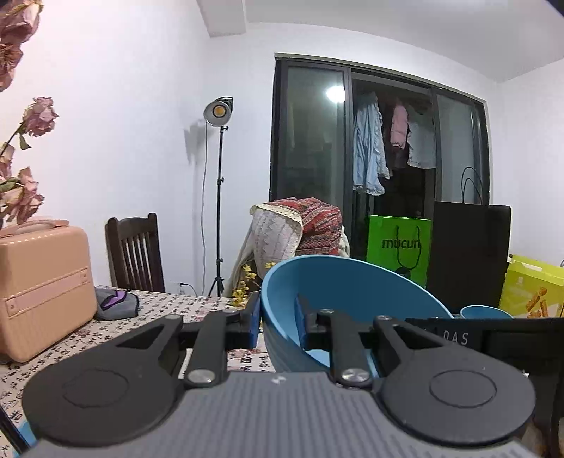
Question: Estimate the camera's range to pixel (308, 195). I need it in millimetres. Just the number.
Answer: 2266

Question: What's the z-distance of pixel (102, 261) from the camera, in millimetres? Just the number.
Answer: 829

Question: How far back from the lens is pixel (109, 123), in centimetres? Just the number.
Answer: 81.0

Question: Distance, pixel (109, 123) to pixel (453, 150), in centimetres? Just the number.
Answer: 292.5

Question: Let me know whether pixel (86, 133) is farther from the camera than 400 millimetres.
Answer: Yes.

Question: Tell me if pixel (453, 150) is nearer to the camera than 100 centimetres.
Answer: No.

